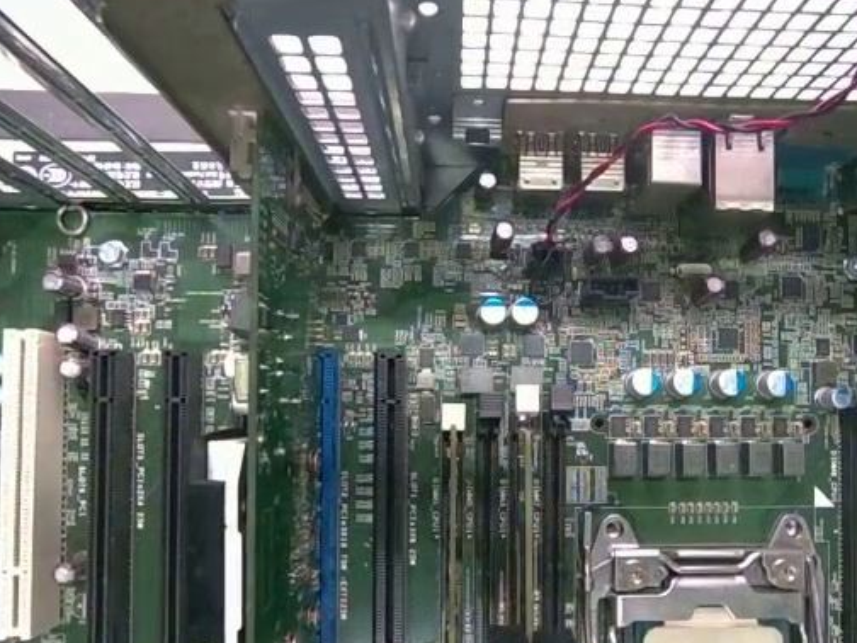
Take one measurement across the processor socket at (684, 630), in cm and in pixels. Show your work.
Real size ≈ 7.4 cm
Edge pixels: (584, 630), (827, 630)
Size in pixels = 827 - 584 = 243 px
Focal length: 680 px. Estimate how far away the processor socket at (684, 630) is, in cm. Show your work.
Depth = focal length · real size / size in pixels = 680 · 7.4 / 243 = 20.7 cm
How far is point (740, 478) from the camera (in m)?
0.208
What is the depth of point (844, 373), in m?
0.211
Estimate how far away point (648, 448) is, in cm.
20.3
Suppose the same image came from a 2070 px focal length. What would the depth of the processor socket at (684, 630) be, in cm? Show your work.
Depth = focal length · real size / size in pixels = 2070 · 7.4 / 243 = 63.0 cm
